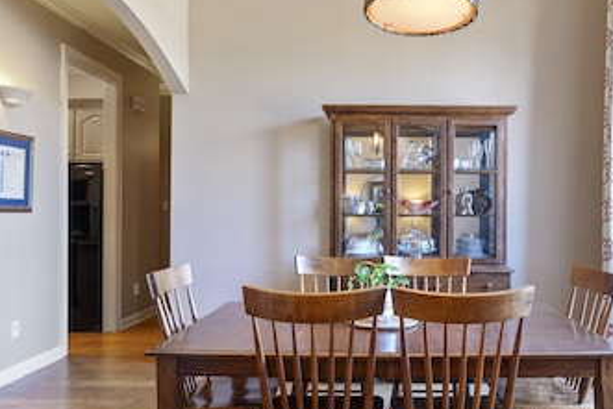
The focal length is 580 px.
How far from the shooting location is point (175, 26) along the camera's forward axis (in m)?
4.17

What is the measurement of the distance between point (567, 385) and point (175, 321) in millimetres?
1703

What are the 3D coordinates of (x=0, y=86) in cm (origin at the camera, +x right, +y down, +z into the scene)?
(-191, -75, 397)

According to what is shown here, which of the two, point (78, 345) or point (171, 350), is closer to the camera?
point (171, 350)

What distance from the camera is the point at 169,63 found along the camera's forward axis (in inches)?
160

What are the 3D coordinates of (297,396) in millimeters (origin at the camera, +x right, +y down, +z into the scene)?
(-23, 627, 1887)

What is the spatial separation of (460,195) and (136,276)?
3.57 meters

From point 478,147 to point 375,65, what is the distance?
984 millimetres

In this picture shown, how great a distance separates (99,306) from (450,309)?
4669 millimetres

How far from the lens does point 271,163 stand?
14.1 ft

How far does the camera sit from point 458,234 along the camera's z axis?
391 centimetres

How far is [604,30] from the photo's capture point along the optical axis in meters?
4.00

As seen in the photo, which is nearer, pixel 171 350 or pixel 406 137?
pixel 171 350

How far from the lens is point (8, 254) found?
4.12 m

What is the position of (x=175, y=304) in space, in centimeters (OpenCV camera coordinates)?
(-55, 43, 258)

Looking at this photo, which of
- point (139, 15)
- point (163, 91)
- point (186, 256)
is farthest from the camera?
point (163, 91)

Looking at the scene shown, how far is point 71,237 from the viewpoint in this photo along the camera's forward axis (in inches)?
224

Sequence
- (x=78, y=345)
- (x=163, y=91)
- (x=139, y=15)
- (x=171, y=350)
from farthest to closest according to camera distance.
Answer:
(x=163, y=91)
(x=78, y=345)
(x=139, y=15)
(x=171, y=350)

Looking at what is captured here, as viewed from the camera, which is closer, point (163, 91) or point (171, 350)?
point (171, 350)

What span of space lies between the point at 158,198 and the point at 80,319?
1.49 m

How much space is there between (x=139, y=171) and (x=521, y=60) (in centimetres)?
383

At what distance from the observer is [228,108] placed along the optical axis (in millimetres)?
4342

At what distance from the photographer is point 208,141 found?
171 inches
